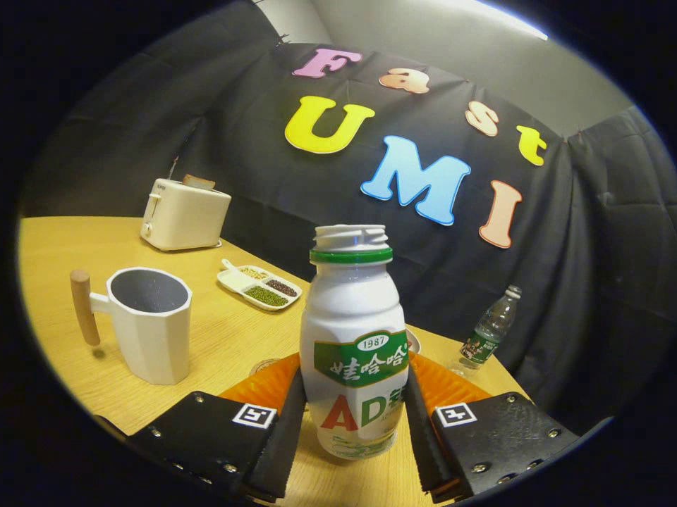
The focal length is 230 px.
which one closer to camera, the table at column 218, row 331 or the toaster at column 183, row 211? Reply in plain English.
The table, I think.

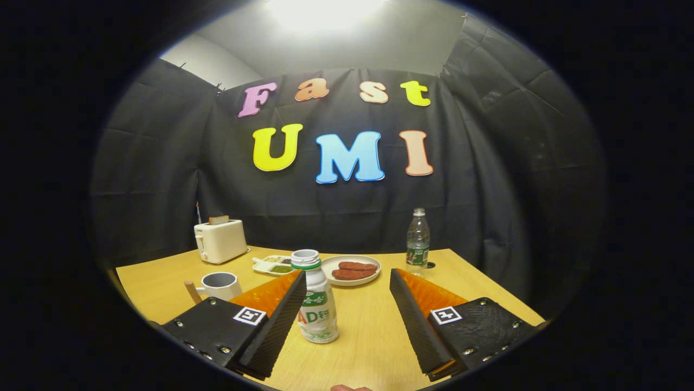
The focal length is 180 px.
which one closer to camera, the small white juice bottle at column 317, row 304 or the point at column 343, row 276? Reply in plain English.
The small white juice bottle at column 317, row 304, I think.

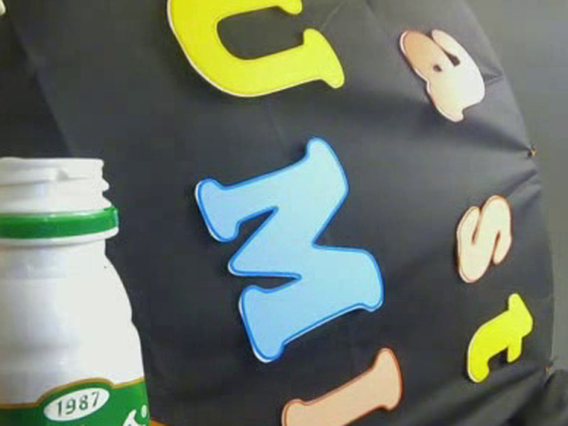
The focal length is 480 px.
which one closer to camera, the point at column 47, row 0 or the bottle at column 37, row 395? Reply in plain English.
The bottle at column 37, row 395, I think.

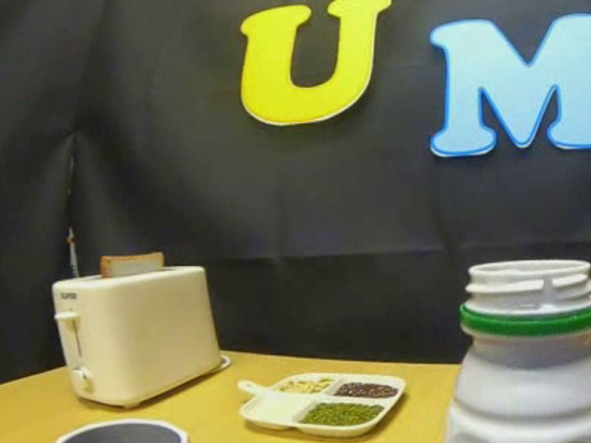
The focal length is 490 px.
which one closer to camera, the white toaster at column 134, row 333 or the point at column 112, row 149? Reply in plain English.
The white toaster at column 134, row 333, I think.

